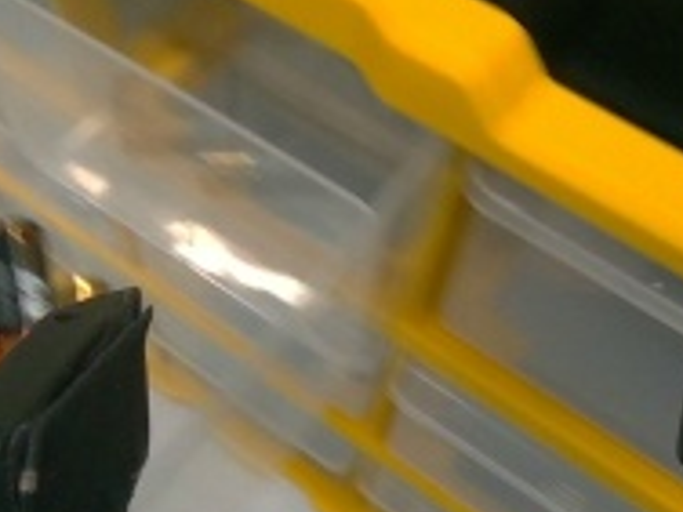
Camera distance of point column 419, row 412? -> ~0.247 metres.
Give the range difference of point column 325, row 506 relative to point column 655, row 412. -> ~0.196 metres.
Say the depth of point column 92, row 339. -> ~0.083 metres.
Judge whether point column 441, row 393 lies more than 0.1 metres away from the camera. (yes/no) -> Yes.
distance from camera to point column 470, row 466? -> ~0.260 metres.
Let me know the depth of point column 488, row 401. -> ~0.212 metres.
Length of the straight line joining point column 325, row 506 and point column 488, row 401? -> ~0.191 metres.
